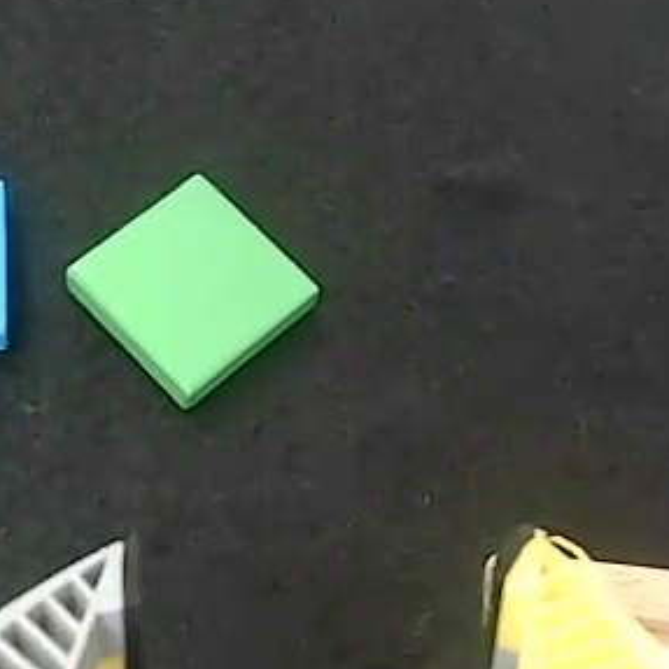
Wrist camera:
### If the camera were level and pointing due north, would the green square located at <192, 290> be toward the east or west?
west

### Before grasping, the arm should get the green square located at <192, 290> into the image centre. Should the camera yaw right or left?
left

